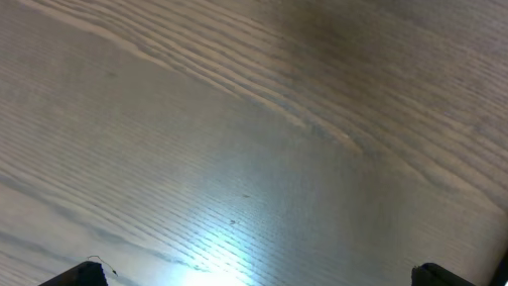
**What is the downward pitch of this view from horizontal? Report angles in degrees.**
87°.

